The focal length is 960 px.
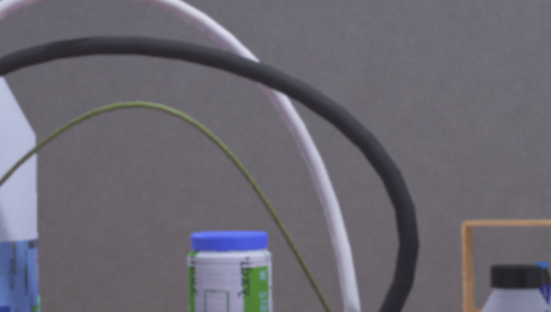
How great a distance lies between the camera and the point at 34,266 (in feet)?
2.289

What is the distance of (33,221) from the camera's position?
0.697m

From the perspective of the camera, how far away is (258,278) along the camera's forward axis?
0.881m

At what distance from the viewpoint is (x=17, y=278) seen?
0.675 metres
